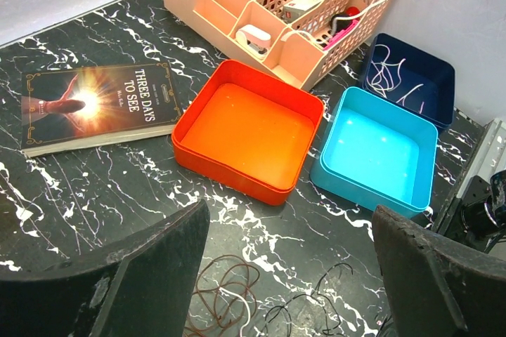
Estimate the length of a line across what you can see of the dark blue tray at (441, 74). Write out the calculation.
True size: about 20.1 cm
Edge pixels: (366, 53), (453, 103)
Apparent size = sqrt((453 - 366)^2 + (103 - 53)^2) = 100 px
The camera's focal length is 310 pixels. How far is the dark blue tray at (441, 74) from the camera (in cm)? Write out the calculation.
Distance = focal length * true size / apparent size = 310 * 20.1 / 100 = 62.3 cm
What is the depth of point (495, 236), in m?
0.50
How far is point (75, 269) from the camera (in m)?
0.07
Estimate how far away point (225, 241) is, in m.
0.42
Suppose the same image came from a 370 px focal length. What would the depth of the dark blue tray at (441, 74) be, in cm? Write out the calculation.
Distance = focal length * true size / apparent size = 370 * 20.1 / 100 = 74.4 cm
